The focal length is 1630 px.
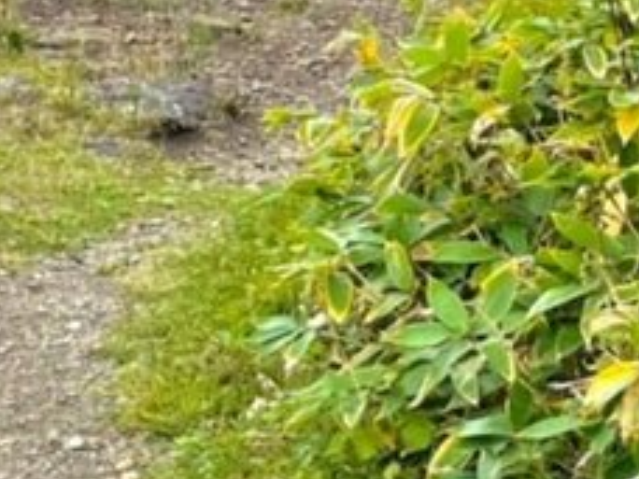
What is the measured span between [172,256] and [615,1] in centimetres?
144

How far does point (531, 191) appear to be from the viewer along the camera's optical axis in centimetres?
253

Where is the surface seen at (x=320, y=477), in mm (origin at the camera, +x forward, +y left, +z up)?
(2544, -5, -363)

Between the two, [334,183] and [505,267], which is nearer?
[505,267]

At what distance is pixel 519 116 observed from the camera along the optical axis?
2.69 m

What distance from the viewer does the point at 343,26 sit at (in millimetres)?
6043

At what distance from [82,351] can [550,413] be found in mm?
1382

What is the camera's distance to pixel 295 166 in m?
4.39

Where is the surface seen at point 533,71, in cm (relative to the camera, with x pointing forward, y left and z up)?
(277, -37, 29)

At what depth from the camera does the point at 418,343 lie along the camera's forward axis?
2.35m

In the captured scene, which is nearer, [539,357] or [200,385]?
[539,357]

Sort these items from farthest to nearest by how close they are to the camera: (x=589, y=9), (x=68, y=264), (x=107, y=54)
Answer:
1. (x=107, y=54)
2. (x=68, y=264)
3. (x=589, y=9)

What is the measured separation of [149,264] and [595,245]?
167cm

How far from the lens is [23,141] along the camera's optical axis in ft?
15.1

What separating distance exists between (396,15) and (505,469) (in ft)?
13.2

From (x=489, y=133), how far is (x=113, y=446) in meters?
0.87

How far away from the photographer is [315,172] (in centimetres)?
322

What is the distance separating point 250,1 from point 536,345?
14.6ft

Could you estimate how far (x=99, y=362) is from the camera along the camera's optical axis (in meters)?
3.28

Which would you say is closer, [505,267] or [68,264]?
[505,267]

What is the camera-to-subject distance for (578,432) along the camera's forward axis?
7.07 feet

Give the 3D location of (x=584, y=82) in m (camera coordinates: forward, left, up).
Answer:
(2.66, -0.44, 0.26)

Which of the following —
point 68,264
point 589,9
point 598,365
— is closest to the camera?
point 598,365
